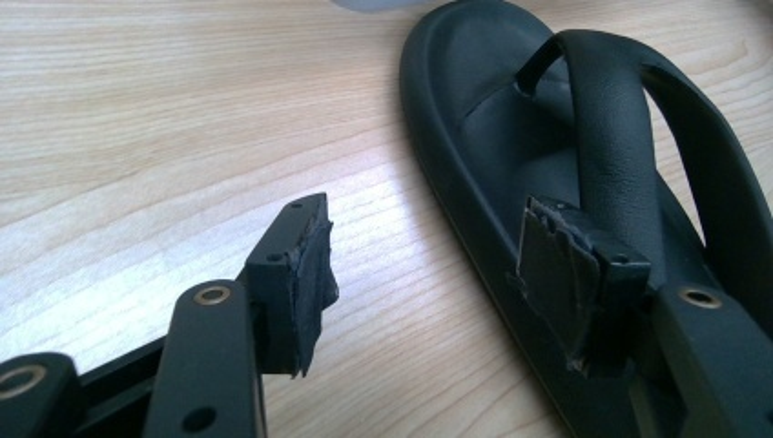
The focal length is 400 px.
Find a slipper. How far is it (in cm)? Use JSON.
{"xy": [527, 112], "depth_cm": 19.0}
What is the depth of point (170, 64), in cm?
15.9
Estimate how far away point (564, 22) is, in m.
0.26
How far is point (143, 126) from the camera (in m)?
0.14
